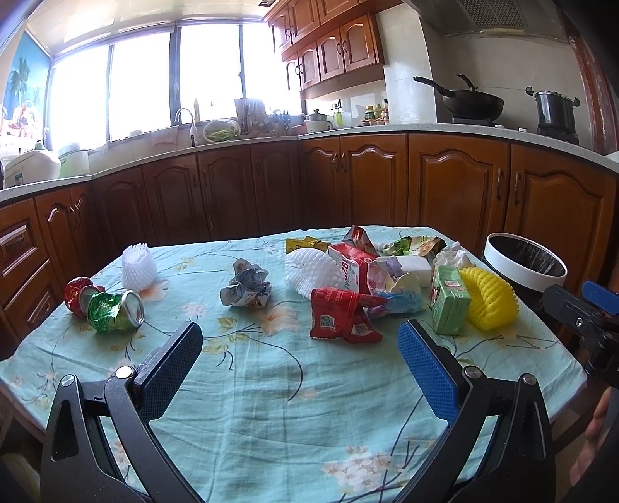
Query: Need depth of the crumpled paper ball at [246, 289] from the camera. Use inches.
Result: about 12 inches
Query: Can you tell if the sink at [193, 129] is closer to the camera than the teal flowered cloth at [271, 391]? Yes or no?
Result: no
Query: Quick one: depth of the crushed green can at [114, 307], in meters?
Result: about 0.25 meters
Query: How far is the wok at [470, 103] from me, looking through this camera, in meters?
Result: about 0.66 meters
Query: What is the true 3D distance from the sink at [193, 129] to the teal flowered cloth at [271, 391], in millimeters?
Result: about 1940 millimeters
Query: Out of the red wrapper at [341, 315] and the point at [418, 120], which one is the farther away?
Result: the point at [418, 120]
